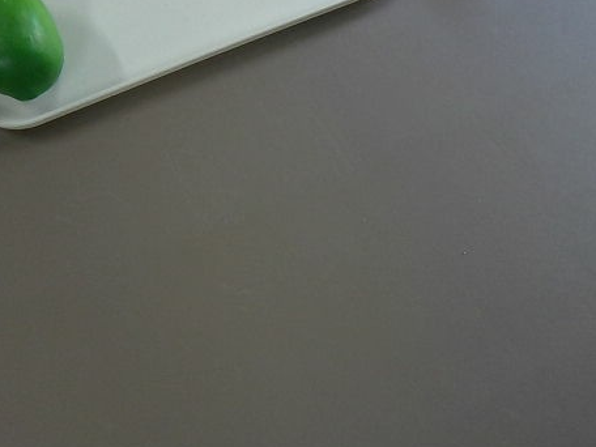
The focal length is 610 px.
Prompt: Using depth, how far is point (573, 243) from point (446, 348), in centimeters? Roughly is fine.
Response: about 11 centimeters

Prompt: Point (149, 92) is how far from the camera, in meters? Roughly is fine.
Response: about 0.37 meters

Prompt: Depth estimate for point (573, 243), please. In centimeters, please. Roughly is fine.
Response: about 38 centimeters

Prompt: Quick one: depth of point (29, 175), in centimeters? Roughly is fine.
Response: about 35 centimeters

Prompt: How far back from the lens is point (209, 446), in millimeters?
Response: about 333 millimeters

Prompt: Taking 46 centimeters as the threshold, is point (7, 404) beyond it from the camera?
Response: no

